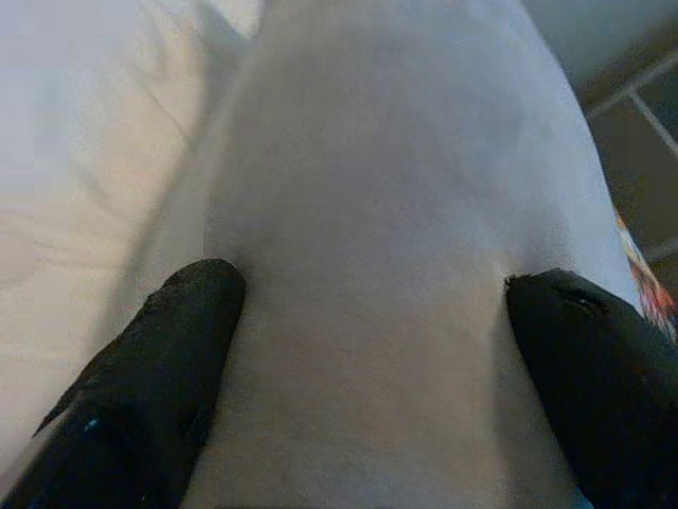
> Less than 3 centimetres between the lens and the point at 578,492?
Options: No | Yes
No
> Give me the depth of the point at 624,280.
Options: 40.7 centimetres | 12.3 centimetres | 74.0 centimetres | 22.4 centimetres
12.3 centimetres
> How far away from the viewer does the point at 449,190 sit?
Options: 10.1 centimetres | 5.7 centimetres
10.1 centimetres
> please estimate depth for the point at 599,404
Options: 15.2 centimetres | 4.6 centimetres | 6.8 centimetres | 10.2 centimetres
6.8 centimetres
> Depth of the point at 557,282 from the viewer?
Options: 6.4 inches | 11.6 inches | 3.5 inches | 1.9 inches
3.5 inches
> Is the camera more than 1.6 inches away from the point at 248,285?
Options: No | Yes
Yes
